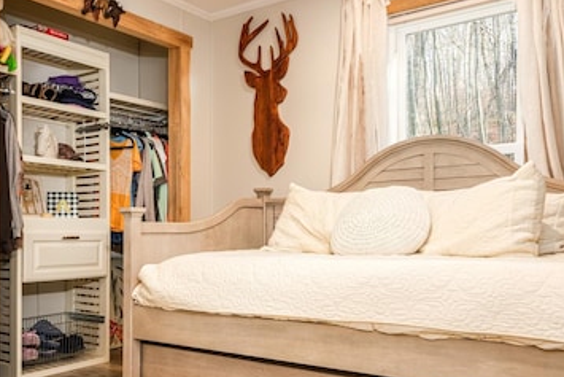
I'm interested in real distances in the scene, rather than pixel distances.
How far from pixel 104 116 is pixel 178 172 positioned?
0.57 metres

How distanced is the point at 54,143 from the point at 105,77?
0.52m

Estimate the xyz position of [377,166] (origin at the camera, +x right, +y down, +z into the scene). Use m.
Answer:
(0.48, -0.11, 2.84)

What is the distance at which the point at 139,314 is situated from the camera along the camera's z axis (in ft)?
7.36

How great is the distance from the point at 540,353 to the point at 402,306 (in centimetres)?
38

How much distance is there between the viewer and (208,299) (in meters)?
2.02

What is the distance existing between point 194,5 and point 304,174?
1.35m

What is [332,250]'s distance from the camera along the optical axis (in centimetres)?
243

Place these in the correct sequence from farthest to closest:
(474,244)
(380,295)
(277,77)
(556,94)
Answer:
(277,77) > (556,94) > (474,244) > (380,295)

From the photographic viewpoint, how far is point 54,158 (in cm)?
319

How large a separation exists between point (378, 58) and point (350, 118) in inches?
13.9

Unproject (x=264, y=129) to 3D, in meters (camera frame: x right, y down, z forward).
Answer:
(-0.11, -0.36, 3.58)

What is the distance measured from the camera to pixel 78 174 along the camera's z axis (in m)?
3.49

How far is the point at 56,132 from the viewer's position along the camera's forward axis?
354cm

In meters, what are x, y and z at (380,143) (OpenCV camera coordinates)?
(0.53, -0.23, 3.06)

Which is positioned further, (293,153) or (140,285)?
(293,153)

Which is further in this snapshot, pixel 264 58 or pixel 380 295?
pixel 264 58

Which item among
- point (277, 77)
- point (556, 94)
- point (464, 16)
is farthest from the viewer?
point (277, 77)

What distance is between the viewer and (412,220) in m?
2.27

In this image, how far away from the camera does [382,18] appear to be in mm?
3126

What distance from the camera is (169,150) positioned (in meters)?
3.74

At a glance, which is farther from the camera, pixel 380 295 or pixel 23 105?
pixel 23 105

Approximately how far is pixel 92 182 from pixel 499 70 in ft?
7.88
